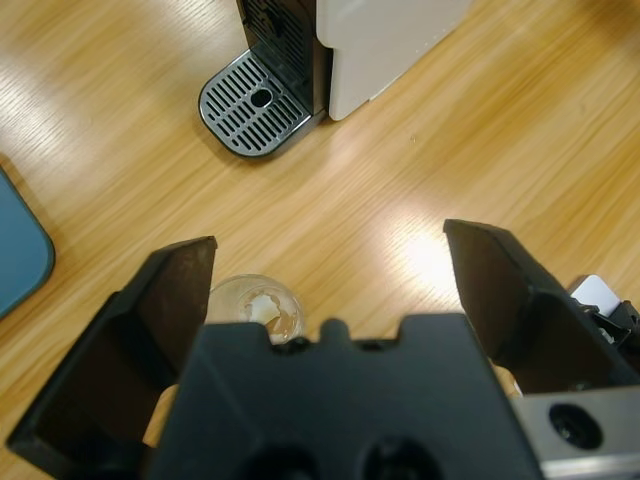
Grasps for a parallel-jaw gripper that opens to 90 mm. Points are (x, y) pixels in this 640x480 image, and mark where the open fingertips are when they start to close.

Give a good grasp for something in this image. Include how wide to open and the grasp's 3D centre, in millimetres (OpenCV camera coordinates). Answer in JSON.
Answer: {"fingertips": [[226, 265], [242, 302]], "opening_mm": 31, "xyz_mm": [-70, 18, 223]}

